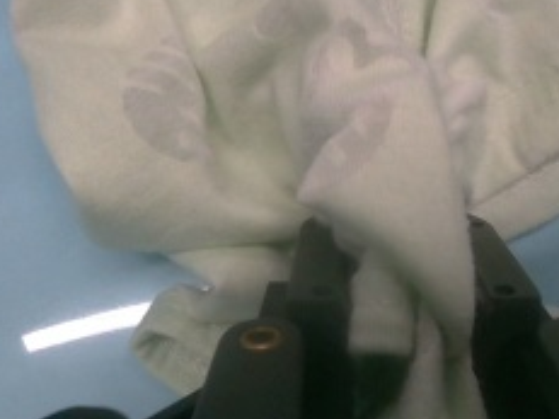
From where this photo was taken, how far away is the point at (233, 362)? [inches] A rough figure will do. 3
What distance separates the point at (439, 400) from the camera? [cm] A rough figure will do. 8
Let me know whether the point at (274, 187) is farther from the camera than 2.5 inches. Yes.
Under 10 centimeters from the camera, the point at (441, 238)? Yes.
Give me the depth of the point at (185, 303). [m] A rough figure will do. 0.09
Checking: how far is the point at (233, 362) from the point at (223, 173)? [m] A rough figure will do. 0.04
